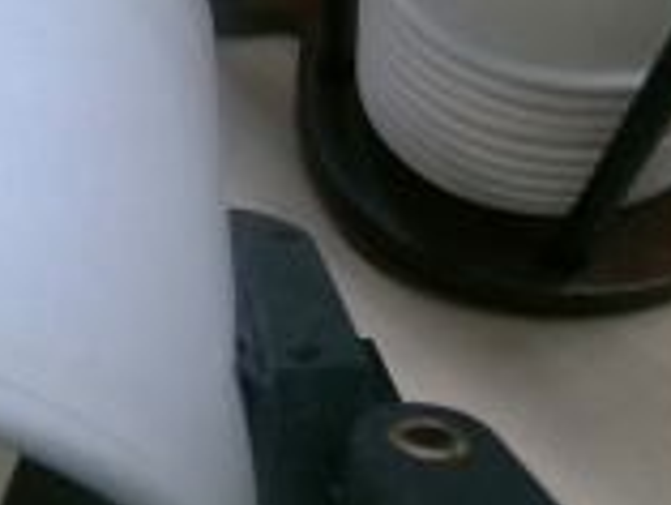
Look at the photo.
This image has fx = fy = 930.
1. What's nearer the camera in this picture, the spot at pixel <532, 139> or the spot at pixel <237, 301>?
spot at pixel <237, 301>
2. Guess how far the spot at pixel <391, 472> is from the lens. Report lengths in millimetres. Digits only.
69
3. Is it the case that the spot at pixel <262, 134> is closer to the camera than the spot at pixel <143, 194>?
No
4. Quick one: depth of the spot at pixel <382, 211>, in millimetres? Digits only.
200
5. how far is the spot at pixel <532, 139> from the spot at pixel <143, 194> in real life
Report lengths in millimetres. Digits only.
109
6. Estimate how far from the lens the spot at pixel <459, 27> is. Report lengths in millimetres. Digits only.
164
